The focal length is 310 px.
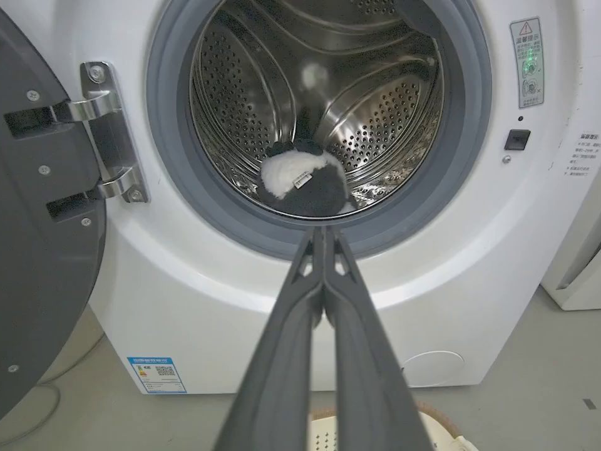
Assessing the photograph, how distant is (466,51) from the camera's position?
0.845ft

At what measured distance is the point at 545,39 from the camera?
0.249 metres

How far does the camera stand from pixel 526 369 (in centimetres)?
58.8

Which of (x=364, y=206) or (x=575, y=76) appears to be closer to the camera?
(x=575, y=76)

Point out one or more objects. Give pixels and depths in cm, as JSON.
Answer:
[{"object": "toy", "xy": [305, 184], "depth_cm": 45.6}]

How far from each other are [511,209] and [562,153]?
8.0 centimetres

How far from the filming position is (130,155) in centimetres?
32.5

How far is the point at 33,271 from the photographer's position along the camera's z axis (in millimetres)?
284

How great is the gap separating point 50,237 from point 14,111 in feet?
0.353

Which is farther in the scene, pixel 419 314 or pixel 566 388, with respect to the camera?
pixel 566 388

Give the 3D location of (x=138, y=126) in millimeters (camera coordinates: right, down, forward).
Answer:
(-161, -98, 314)

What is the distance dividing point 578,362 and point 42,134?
94.1 centimetres

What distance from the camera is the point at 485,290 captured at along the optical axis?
1.307ft

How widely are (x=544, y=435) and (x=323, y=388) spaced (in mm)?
396

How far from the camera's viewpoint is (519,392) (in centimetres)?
55.2

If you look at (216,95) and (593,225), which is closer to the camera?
(216,95)

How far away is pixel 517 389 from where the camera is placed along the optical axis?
0.556m

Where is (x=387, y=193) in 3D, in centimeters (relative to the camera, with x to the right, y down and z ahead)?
(12.3, -4.6, 43.0)
